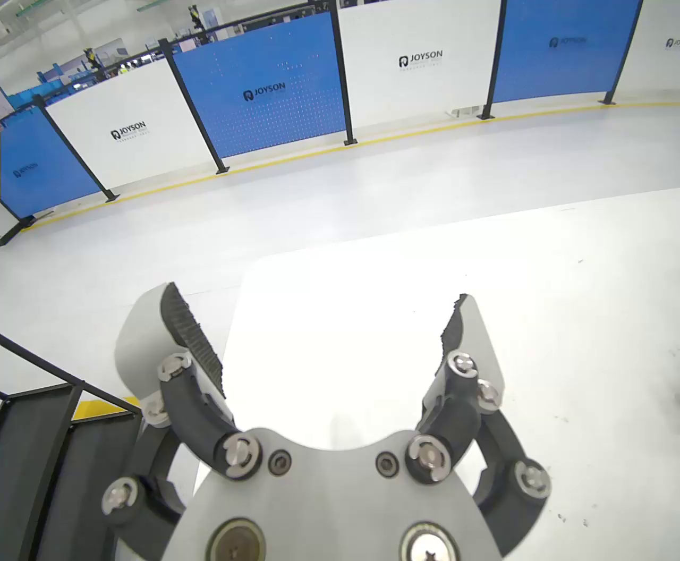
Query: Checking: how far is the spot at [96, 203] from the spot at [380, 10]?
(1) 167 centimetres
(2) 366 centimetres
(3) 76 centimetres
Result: 2
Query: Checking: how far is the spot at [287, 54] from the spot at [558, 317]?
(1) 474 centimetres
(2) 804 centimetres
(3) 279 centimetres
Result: 3
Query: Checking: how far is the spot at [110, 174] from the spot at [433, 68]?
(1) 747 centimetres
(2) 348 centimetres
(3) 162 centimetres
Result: 2
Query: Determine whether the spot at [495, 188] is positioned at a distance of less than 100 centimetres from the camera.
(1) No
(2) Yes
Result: 1
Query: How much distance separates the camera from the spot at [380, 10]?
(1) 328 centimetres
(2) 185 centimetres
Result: 2
